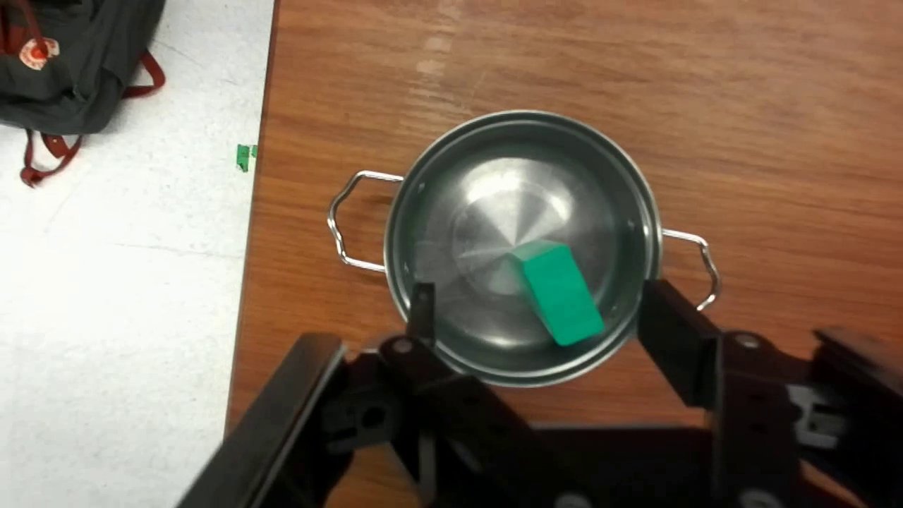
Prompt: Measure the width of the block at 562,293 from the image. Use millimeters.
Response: roughly 20 millimeters

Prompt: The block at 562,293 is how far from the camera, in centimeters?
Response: It's roughly 18.0 centimeters from the lens.

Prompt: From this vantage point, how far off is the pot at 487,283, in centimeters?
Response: It's 20.4 centimeters away.

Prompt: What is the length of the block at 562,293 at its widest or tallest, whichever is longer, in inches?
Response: around 1.6 inches

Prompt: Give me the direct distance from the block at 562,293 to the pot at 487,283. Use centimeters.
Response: Around 3.5 centimeters.

